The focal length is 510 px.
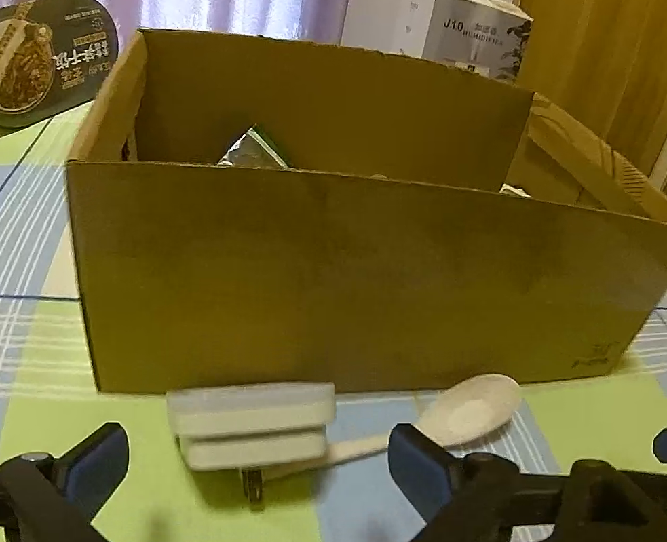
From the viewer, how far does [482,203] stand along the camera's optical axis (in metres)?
0.198

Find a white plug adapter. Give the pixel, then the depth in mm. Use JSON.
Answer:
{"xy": [253, 425], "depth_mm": 171}

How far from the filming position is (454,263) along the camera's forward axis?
216 millimetres

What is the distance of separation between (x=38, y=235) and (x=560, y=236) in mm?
321

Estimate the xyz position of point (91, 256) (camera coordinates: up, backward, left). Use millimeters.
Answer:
(6, -176, 91)

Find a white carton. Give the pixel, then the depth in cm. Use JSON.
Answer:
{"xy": [466, 34], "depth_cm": 53.6}

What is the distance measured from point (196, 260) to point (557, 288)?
7.00 inches

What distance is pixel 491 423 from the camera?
247 mm

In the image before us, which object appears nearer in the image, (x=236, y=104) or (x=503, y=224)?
(x=503, y=224)

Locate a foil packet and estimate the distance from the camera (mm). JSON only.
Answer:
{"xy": [256, 147], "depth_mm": 368}

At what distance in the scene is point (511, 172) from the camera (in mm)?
442

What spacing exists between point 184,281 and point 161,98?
0.208 metres

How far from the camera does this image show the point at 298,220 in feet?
0.609

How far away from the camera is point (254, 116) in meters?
0.368

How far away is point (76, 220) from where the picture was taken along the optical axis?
6.50 inches

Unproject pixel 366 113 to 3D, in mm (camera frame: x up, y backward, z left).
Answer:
(124, -387, -28)

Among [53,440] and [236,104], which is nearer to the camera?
[53,440]

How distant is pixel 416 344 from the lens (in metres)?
0.248

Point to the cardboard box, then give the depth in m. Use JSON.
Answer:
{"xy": [356, 277], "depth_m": 0.209}

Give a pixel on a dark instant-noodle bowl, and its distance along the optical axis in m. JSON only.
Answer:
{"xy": [36, 60], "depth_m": 0.417}

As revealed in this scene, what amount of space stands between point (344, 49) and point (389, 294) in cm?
21.8

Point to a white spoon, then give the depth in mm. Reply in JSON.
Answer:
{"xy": [462, 412], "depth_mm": 254}

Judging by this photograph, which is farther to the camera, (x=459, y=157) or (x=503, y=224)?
(x=459, y=157)
